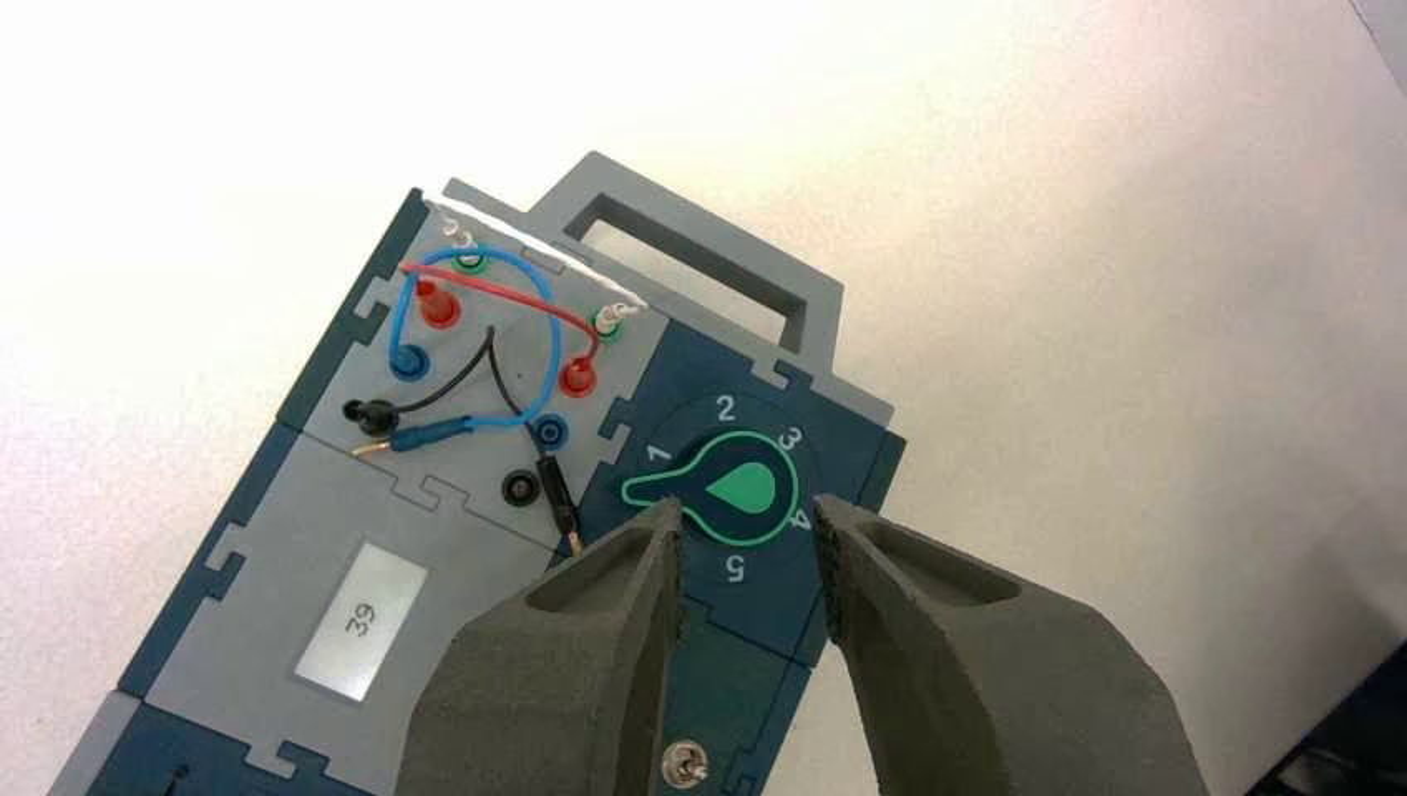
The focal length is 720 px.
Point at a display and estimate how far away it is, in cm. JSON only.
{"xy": [360, 619], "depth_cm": 25.9}
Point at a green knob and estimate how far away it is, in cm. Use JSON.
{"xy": [740, 485], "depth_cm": 26.9}
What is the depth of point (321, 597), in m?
0.257
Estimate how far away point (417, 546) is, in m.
0.265
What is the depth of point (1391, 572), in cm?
45.1
